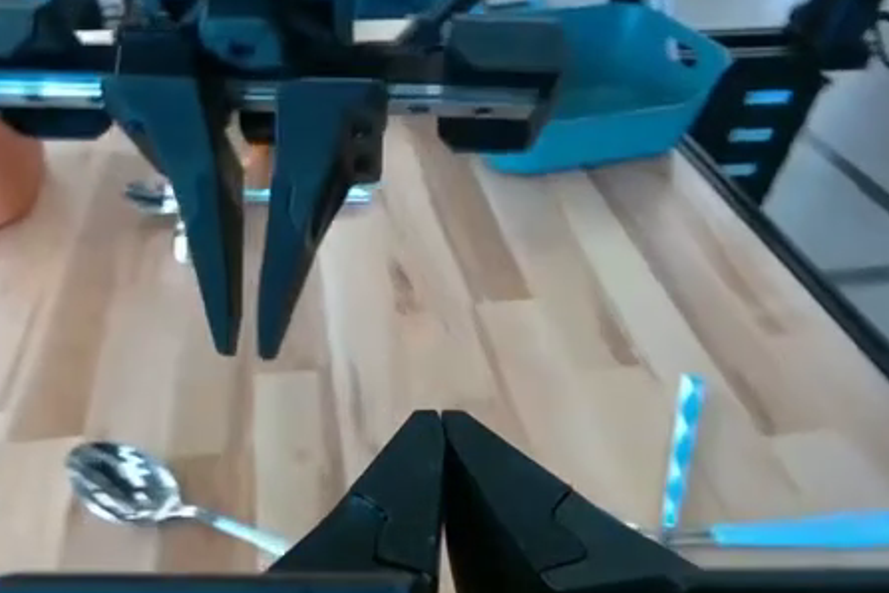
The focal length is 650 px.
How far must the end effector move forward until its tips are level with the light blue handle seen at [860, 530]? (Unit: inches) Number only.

5.9

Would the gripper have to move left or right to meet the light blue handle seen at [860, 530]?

right

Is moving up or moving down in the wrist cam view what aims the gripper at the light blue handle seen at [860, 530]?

down

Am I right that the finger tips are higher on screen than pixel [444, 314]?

no

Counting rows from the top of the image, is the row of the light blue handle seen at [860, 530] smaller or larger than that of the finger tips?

larger

